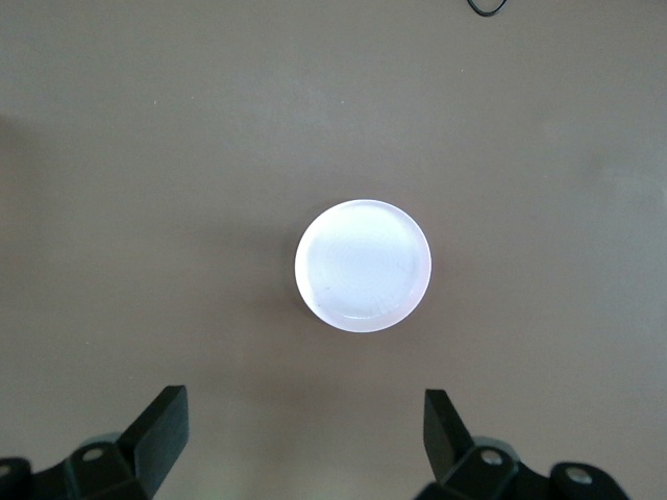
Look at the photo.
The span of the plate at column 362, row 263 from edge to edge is 18.7 centimetres.
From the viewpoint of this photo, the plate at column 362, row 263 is 56.5 centimetres away.
